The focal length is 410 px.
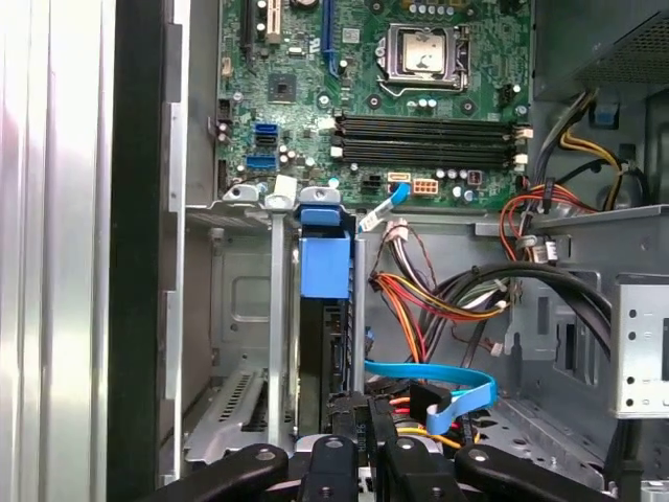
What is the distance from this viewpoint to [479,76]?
0.334 metres

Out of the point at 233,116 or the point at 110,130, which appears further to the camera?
the point at 233,116

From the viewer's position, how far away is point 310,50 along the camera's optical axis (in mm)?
326

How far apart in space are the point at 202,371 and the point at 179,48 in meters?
0.208

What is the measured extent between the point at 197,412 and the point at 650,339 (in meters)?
0.240

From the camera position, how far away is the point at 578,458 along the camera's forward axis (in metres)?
0.217

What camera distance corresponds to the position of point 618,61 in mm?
276

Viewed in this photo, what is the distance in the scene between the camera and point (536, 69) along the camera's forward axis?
0.343 metres

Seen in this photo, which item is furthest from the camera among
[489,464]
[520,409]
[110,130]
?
[520,409]

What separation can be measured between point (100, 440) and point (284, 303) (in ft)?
0.298

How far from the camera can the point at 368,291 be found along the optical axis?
340 millimetres

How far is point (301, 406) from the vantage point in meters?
0.187

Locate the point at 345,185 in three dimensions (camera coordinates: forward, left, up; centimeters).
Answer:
(32.7, -0.9, 5.6)

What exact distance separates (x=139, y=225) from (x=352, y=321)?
0.101m

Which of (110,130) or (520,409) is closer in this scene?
(110,130)

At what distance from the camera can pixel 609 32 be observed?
0.257 meters

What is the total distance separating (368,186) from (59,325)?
0.727ft

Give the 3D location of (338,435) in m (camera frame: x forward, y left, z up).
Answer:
(0.124, -0.001, -0.054)

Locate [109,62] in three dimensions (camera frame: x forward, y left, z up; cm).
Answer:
(16.2, 8.9, 7.7)

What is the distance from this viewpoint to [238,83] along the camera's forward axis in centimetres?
32.2

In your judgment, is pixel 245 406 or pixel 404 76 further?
pixel 404 76

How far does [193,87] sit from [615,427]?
0.324m

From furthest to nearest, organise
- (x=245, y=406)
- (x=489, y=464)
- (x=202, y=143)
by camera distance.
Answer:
(x=202, y=143)
(x=245, y=406)
(x=489, y=464)
